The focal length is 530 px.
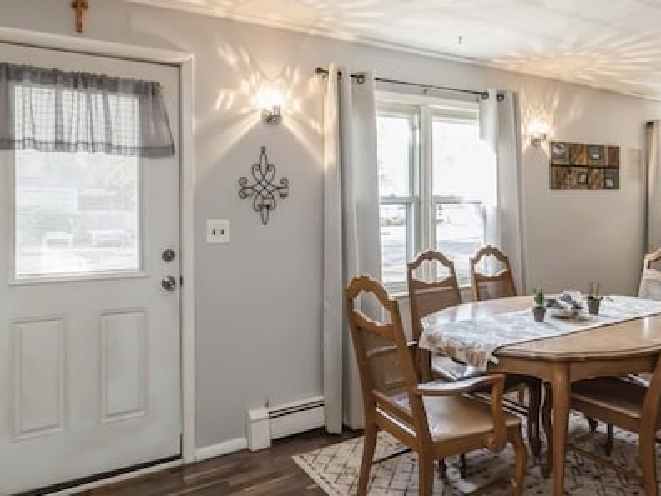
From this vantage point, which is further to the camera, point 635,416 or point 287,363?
point 287,363

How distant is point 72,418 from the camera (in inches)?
102

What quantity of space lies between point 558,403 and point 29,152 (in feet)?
8.27

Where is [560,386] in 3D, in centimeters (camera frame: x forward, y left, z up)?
(215, -90, -54)

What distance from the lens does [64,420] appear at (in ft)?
8.41

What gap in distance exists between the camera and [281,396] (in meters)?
3.13

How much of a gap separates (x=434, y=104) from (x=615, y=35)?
117 cm

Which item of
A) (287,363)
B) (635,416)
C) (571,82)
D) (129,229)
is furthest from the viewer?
(571,82)

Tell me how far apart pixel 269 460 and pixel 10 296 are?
4.96 ft

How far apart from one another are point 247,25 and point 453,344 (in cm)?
200

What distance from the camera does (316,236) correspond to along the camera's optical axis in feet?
10.5

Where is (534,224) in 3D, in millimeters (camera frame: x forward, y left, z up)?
(4319, -1642, 197)

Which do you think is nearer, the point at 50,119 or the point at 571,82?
the point at 50,119

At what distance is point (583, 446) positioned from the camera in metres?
2.97

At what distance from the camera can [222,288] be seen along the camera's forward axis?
2.91 metres

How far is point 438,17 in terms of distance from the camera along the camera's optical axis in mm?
2938

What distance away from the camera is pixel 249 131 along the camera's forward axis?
2.93 meters

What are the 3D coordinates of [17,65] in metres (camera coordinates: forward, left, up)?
(2.34, 1.42, 0.83)

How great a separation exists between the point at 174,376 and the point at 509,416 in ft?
5.42

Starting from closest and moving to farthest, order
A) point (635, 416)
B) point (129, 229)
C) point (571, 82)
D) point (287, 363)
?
point (635, 416) → point (129, 229) → point (287, 363) → point (571, 82)

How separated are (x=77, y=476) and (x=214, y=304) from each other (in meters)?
1.02

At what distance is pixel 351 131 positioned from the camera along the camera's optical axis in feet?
10.4

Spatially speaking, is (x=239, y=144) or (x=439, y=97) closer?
(x=239, y=144)
